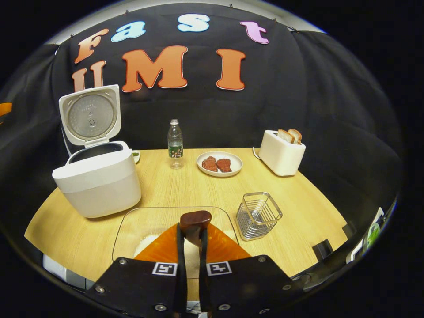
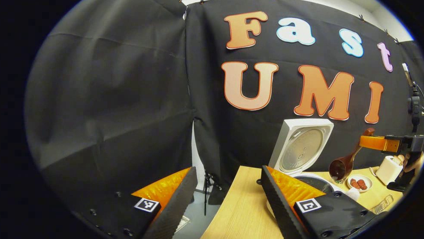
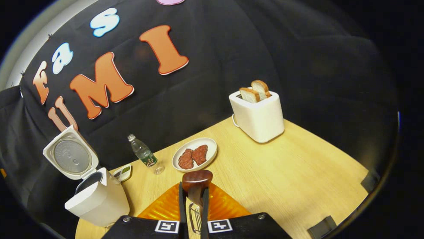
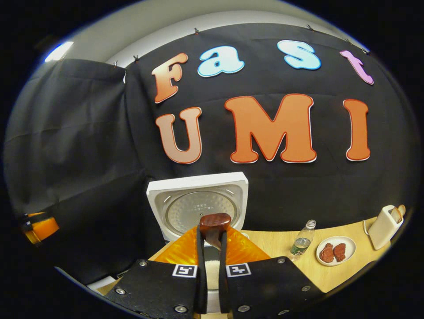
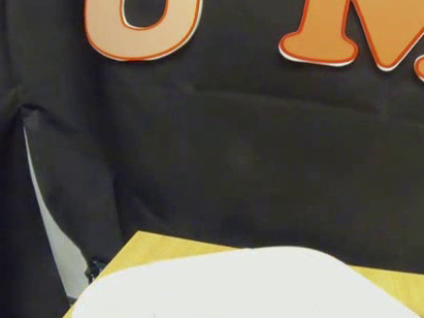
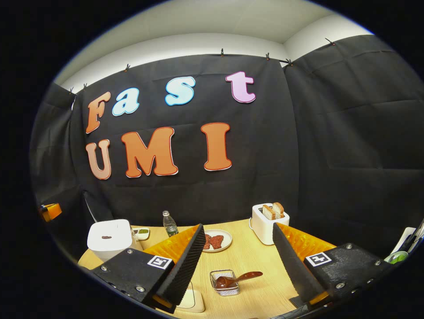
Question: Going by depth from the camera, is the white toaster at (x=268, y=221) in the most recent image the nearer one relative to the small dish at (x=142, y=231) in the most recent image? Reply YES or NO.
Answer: YES

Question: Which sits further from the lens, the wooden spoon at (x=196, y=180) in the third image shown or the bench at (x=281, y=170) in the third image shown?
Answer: bench

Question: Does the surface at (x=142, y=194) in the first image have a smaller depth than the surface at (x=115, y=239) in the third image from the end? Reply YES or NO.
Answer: YES

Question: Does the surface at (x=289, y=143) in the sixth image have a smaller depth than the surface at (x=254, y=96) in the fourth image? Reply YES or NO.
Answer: NO

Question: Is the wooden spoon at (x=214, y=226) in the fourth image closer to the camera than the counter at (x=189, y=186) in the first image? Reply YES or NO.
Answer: YES

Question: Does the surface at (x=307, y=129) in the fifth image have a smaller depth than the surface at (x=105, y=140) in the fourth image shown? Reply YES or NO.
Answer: YES

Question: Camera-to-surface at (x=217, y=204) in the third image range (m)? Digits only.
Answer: 0.091

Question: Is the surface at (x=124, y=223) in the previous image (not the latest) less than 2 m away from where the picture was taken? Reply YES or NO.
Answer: YES

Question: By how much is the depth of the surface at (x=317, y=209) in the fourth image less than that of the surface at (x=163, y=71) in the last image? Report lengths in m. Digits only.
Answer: 0.286

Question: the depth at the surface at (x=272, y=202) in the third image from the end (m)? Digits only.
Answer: 0.578

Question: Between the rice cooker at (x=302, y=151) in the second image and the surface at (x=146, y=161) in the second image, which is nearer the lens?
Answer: rice cooker at (x=302, y=151) in the second image

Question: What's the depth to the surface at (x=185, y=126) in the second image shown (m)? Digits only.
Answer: 0.879

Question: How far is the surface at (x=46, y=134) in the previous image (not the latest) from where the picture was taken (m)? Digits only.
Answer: 0.813

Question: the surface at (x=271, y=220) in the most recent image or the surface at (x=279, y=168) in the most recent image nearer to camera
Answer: surface at (x=271, y=220) in the most recent image

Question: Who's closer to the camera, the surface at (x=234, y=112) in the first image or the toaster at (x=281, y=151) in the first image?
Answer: toaster at (x=281, y=151) in the first image

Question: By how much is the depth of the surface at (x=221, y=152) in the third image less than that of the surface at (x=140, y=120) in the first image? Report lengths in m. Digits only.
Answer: 0.193

